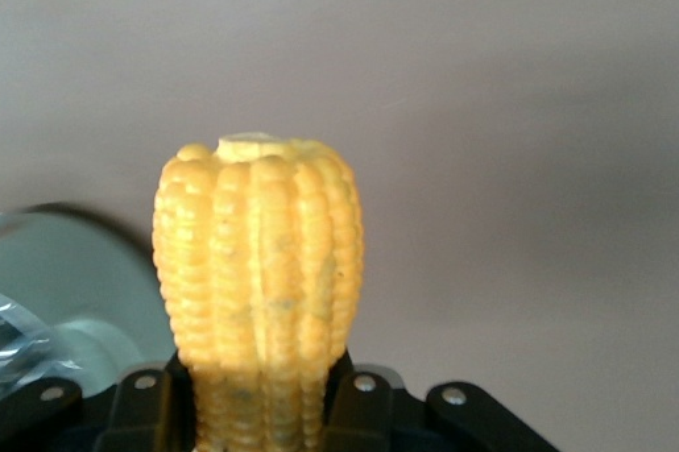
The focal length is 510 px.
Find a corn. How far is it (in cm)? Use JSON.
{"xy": [259, 231], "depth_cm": 10.7}
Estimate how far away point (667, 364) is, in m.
0.38
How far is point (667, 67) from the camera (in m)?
0.33
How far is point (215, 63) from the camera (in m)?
0.40
